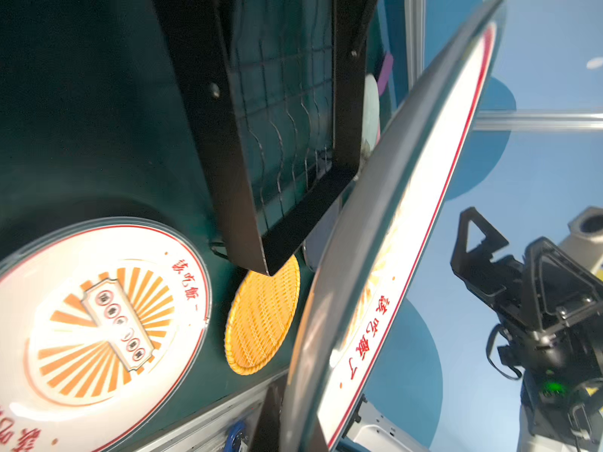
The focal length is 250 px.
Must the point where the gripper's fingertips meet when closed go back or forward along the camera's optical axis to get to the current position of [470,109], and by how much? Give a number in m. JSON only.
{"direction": "forward", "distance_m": 0.057}

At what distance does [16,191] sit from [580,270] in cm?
40.5

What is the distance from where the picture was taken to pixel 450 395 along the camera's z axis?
0.696 metres

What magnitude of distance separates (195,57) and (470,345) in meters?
0.863

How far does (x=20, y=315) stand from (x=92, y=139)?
0.352ft

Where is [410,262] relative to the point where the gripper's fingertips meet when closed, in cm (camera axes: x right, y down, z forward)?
(8.6, -3.3, 10.1)

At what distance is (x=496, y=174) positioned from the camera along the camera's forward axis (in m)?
0.784

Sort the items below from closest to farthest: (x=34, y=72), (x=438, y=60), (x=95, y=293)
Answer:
(x=438, y=60) → (x=34, y=72) → (x=95, y=293)

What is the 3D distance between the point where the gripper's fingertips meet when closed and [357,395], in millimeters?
113

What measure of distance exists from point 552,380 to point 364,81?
0.415 meters

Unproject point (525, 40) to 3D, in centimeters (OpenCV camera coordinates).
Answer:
(44.8, -34.5, 58.6)

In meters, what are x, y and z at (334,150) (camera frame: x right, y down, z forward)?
(0.055, -0.117, 0.453)

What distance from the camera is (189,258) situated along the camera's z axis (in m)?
0.228

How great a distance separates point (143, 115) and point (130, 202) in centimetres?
6.1

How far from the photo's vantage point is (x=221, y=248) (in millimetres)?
275

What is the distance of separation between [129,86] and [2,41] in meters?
0.059

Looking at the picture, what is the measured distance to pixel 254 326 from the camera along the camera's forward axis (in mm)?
356

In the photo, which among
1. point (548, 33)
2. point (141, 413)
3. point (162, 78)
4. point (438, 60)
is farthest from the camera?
point (548, 33)

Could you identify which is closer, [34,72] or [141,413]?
[34,72]

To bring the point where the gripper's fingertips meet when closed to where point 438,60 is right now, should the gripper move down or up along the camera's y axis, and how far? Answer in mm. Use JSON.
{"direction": "up", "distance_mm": 97}

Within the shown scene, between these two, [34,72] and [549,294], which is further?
[549,294]

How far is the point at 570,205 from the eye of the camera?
70.5 centimetres

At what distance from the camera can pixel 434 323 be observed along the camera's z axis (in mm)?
754

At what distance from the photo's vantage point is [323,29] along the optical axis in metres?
0.375

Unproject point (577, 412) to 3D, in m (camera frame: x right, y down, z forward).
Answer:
(0.301, 0.190, 0.282)

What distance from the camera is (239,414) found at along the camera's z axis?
0.375 m
